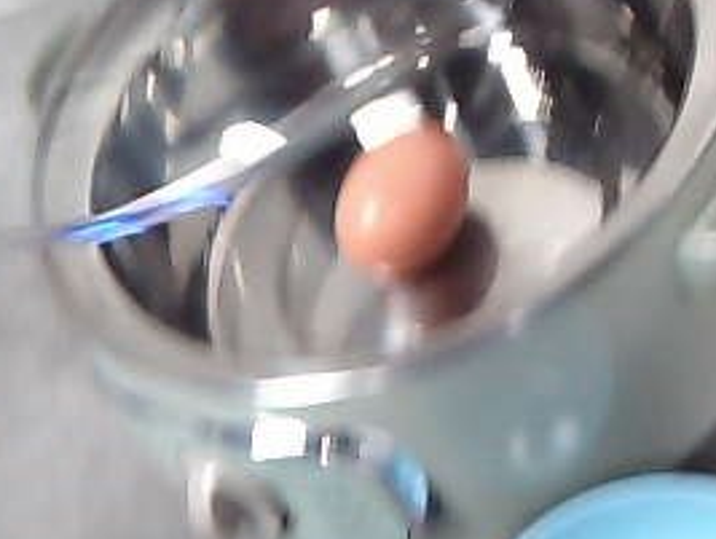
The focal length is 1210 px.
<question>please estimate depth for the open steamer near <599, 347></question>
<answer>That's 330 millimetres.</answer>
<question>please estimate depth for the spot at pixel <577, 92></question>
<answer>That's 436 millimetres.</answer>
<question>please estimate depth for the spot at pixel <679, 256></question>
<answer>That's 326 millimetres.</answer>
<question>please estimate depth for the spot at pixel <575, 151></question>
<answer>That's 452 millimetres.</answer>
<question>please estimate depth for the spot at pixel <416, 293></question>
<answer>That's 453 millimetres.</answer>
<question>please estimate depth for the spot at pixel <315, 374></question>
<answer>That's 326 millimetres.</answer>
